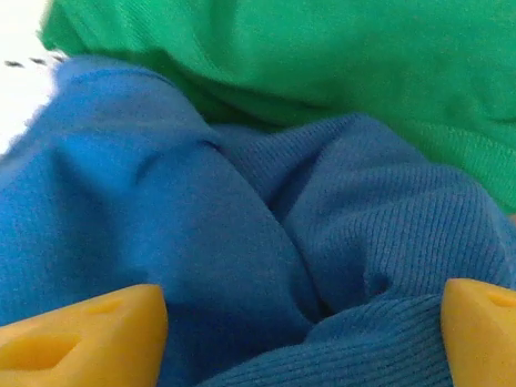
Prompt: you're the gripper. is the cloth at (301,250) less than 0.07 m from your fingertips? (yes/no)
Response: Yes.

